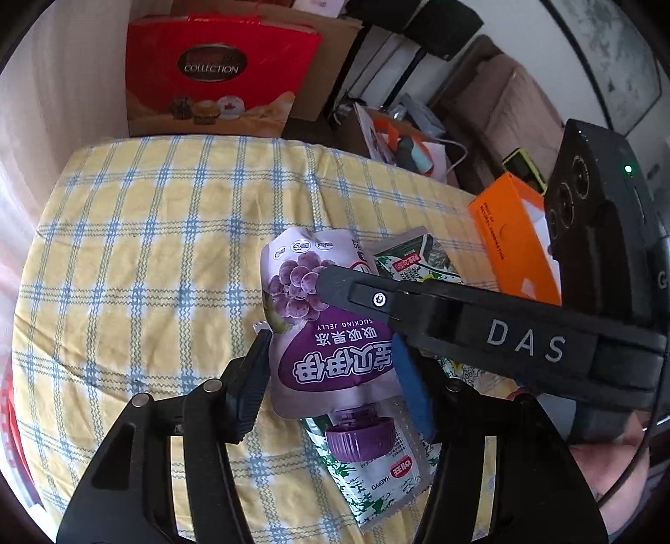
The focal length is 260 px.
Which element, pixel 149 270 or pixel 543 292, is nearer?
pixel 149 270

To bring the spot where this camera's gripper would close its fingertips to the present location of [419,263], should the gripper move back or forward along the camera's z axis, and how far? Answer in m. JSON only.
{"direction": "forward", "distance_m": 0.054}

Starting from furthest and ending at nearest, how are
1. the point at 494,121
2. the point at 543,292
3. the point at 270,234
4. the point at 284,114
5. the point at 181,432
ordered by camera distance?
the point at 494,121, the point at 284,114, the point at 543,292, the point at 270,234, the point at 181,432

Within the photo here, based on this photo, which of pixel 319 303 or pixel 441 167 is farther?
pixel 441 167

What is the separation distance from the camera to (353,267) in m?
0.132

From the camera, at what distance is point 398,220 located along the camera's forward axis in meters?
0.216

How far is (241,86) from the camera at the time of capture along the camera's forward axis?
0.334 m

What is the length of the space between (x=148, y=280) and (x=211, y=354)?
0.181 ft

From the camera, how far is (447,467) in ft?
0.142

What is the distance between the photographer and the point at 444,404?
0.221 feet

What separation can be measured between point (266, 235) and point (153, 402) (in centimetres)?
11.8

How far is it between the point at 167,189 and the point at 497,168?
702 millimetres

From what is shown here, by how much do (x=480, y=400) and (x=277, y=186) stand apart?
17.5cm

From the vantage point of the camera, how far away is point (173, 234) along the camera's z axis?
5.30 inches

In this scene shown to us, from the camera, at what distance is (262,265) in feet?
0.443

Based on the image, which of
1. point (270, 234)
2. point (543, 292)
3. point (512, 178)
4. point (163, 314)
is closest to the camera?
point (163, 314)

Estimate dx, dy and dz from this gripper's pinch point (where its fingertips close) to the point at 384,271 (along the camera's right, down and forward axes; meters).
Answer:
(0.034, -0.034, 0.038)

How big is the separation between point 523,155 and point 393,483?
69.0 cm

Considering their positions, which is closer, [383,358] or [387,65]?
[383,358]

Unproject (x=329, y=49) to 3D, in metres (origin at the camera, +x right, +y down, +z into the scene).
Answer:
(-0.007, -0.430, 0.366)

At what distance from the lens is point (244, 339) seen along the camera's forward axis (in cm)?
12.6

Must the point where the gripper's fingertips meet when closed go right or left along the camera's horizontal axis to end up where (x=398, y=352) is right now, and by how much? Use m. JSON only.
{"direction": "right", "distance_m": 0.028}

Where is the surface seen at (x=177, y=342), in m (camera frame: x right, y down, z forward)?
(-0.079, 0.037, 0.112)

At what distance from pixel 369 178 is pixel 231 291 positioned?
0.521ft

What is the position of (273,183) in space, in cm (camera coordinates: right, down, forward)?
(-4.3, -6.3, 17.7)

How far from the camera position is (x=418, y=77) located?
0.754 meters

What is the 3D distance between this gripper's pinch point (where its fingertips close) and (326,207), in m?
0.100
